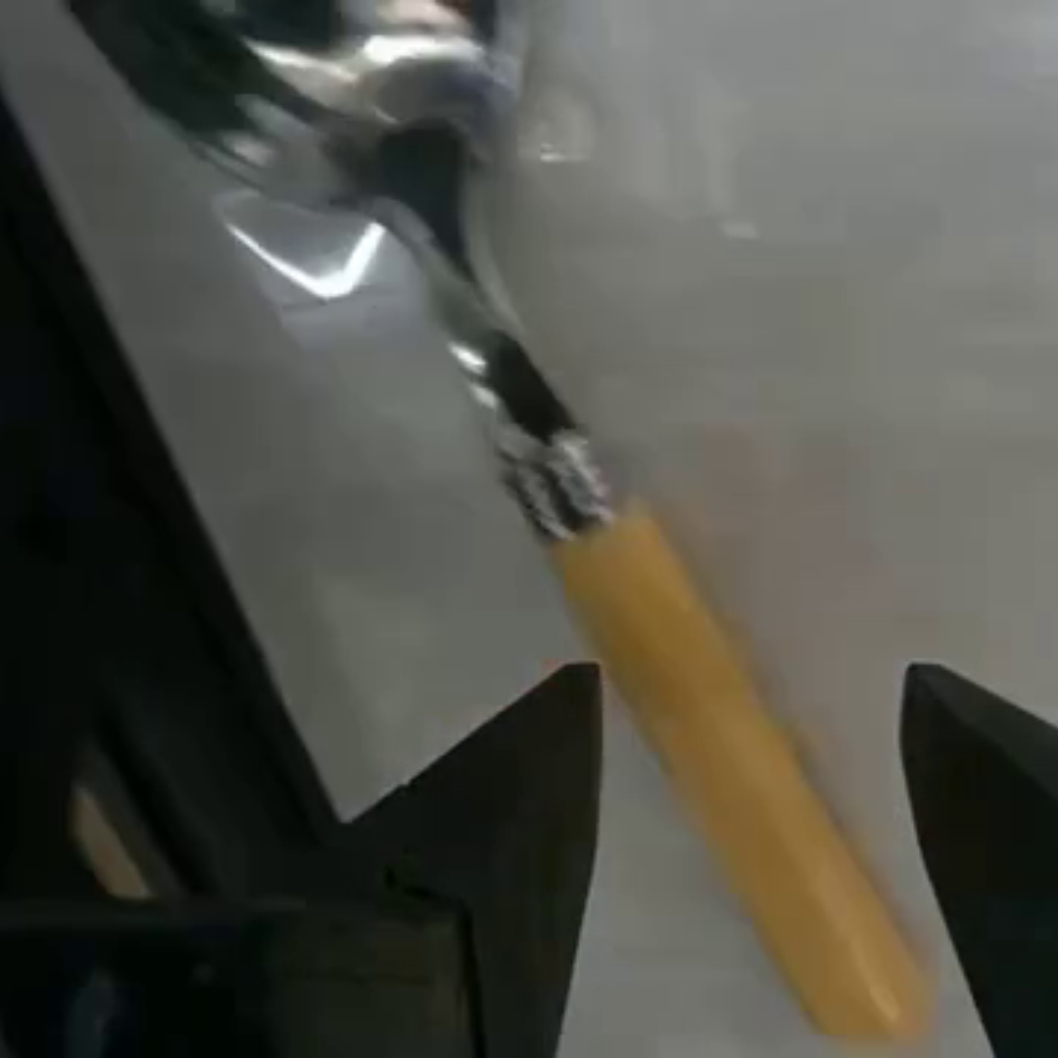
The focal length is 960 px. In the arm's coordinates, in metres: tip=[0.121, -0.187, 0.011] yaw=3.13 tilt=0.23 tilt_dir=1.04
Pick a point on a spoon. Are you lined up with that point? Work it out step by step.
Spoon: at (601, 559)
Where the gripper would land: (754, 704)
Gap right in the image ≈ -0.017 m
Gap up in the image ≈ 0.018 m
Image right, in the arm's axes = (cos(yaw), sin(yaw)) = (cos(3.13), sin(3.13)) = (-1.000, 0.012)
Image up, in the arm's axes = (-sin(yaw), cos(yaw)) = (-0.012, -1.000)
Move = gap right * image right + gap up * image up = -0.017 * (-1.000, 0.012) + 0.018 * (-0.012, -1.000) = (0.017, -0.018) m
Goal = tip + move = (0.121, -0.187) + (0.017, -0.018) = (0.138, -0.205) m
Distance to move = sqrt(0.017^2 + (-0.018)^2) = 0.025 m
Lined up (within 0.02 m)? 0.025 >= 0.02, so no
